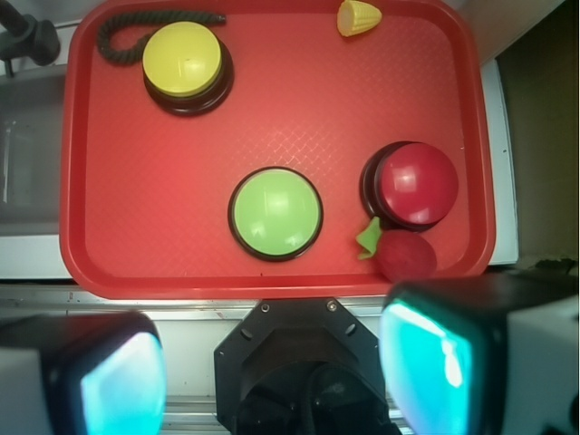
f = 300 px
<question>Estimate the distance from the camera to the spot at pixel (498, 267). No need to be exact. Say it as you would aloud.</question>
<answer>twenty-nine centimetres</answer>
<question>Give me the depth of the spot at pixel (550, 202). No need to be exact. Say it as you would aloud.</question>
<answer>twenty-six centimetres</answer>
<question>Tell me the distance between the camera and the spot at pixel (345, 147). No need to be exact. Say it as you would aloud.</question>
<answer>twenty-nine centimetres</answer>
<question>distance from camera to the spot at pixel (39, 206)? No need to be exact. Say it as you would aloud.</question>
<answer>twenty-eight centimetres</answer>
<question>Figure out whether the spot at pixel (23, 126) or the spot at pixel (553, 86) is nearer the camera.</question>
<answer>the spot at pixel (553, 86)</answer>
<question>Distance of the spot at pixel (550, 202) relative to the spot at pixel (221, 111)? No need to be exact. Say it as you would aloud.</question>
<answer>thirty-three centimetres</answer>
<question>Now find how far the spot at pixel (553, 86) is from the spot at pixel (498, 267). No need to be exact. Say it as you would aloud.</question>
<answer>eighteen centimetres</answer>
